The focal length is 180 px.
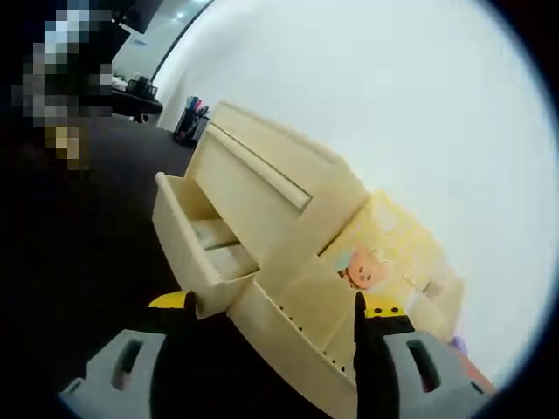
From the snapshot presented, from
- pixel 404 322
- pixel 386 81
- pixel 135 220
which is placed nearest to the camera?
pixel 404 322

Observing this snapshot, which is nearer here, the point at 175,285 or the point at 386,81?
the point at 175,285

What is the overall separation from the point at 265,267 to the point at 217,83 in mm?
673

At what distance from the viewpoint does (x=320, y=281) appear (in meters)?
0.16

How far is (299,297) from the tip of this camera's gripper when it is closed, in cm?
4.7

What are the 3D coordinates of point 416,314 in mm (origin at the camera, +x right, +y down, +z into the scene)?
(152, 117, 134)

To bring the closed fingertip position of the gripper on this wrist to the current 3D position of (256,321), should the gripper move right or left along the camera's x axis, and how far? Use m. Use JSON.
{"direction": "left", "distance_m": 0.027}

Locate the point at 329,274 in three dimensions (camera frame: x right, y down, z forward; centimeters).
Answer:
(4.7, 5.9, 15.4)

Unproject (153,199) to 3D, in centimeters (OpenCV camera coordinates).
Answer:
(-16.3, -1.2, 20.2)

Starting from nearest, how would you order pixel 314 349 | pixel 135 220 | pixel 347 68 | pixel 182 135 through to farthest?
pixel 314 349, pixel 135 220, pixel 347 68, pixel 182 135

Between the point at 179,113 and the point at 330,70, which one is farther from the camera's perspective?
the point at 179,113

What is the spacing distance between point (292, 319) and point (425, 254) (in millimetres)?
159

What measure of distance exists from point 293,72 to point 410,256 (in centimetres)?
43.3

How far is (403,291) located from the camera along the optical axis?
0.480 ft

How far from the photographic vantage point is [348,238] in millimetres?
198

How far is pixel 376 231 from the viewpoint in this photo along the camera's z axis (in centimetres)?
18.4

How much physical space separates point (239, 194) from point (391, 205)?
168 mm

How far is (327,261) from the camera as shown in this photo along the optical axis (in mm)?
196

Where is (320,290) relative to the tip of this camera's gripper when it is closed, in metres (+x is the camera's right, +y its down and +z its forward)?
(0.028, 0.019, 0.026)

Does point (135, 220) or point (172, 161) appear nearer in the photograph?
point (135, 220)

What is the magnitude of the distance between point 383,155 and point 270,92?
30.3 cm

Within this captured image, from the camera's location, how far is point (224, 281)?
94mm

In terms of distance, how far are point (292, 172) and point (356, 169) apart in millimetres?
214

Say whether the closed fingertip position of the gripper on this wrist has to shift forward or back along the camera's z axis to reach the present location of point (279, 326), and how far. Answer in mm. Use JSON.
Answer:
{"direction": "back", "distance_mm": 25}

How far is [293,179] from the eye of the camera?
0.333 feet

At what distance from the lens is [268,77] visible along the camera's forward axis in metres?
0.39

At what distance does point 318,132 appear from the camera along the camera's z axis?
315 mm
